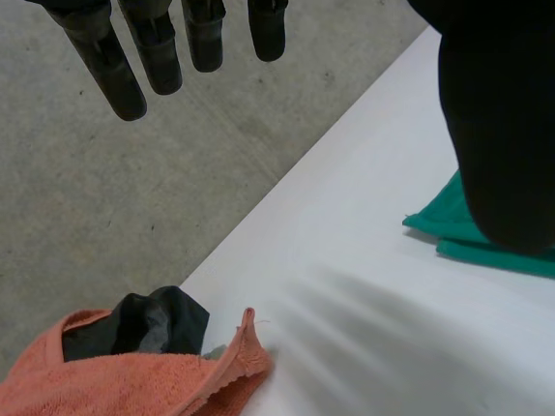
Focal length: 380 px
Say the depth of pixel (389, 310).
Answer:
25.9 centimeters.
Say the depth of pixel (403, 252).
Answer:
29.1 centimeters.
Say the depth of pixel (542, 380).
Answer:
16.7 centimeters.
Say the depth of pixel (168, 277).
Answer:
63.0 centimeters.
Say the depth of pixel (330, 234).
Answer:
39.4 centimeters.
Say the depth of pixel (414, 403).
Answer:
19.8 centimeters.
